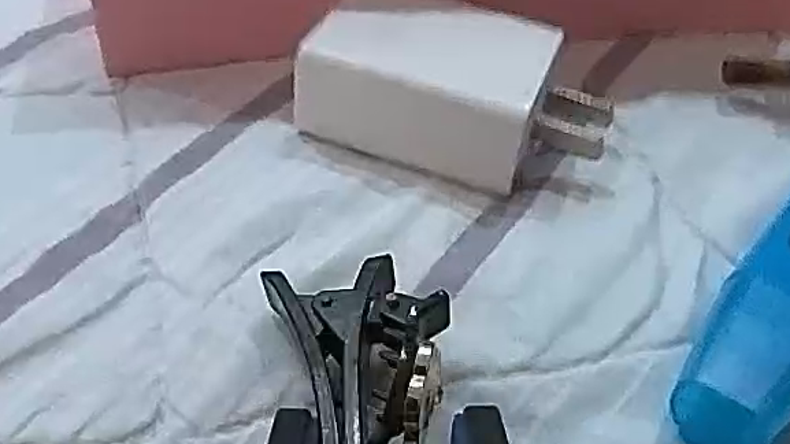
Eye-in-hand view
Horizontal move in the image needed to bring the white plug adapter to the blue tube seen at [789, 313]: right.
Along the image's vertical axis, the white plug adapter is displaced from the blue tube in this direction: up.
